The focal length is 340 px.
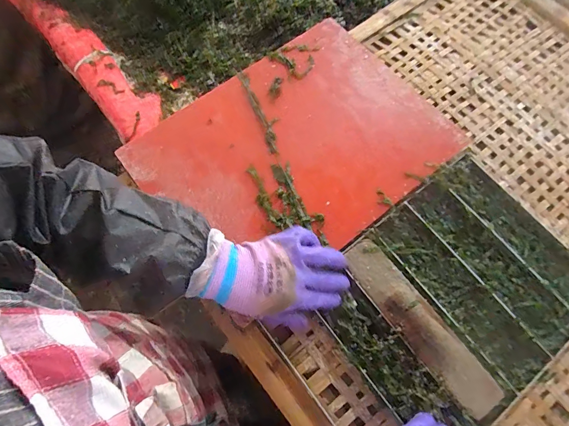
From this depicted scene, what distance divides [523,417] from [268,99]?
49.7 cm

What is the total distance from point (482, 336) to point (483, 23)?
1.687 ft

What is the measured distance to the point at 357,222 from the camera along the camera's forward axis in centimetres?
42.6

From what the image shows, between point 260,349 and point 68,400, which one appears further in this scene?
point 260,349

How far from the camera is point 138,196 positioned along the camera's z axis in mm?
323

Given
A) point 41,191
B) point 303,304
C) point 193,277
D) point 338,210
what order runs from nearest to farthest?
point 41,191 < point 193,277 < point 303,304 < point 338,210

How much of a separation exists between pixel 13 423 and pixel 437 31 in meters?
0.69

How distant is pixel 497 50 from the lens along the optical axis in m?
0.55

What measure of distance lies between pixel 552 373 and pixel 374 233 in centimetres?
25.6

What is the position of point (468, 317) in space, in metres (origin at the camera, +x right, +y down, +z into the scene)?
(0.218, 0.124, 0.399)

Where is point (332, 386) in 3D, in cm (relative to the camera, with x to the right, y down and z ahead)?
(5.6, 20.1, 39.0)

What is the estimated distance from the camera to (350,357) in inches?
15.08

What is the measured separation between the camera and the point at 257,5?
0.63 meters

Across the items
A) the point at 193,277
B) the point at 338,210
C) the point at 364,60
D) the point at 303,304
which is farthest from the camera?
the point at 364,60

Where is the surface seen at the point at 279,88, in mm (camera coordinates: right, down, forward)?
(-7, -181, 489)

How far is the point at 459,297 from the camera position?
1.335 ft

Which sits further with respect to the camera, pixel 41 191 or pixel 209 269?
pixel 209 269

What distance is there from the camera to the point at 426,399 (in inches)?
14.18

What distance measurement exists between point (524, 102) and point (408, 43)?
7.94 inches

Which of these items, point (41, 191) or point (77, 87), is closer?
point (41, 191)

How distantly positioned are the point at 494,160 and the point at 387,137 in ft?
0.54

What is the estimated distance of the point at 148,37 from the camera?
654mm

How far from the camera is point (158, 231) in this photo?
0.33 m
